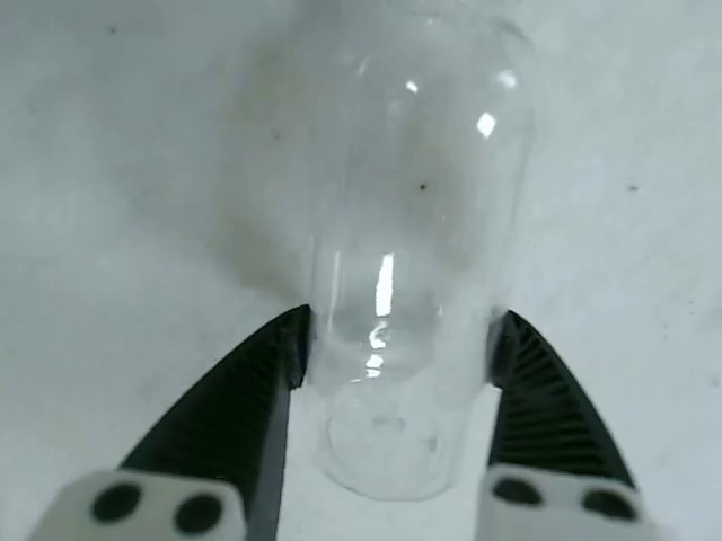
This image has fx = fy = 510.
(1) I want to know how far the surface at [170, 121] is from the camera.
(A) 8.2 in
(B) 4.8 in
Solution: B
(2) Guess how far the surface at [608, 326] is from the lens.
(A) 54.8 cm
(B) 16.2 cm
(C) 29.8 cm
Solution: B
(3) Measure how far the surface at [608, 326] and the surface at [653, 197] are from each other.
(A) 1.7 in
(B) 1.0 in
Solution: A
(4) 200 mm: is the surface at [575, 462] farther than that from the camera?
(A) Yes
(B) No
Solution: B
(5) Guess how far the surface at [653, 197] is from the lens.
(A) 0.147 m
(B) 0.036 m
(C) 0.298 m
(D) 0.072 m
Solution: A
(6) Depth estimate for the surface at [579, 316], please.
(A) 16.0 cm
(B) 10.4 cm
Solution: A
